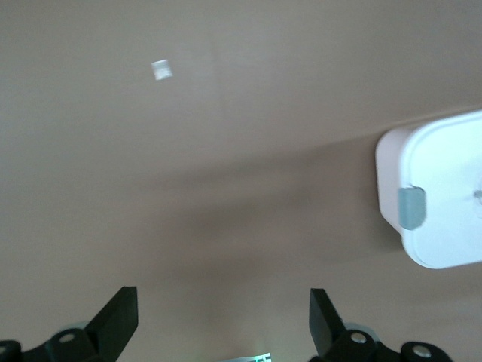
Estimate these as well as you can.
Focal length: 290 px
In the pointing direction, the distance still to close between the jaws and the lid at [440, 157] is 25.7 cm.
The lid at [440, 157] is positioned to the gripper's right.
In the wrist camera image, pointing straight at the lid at [440, 157] requires the gripper to move up.
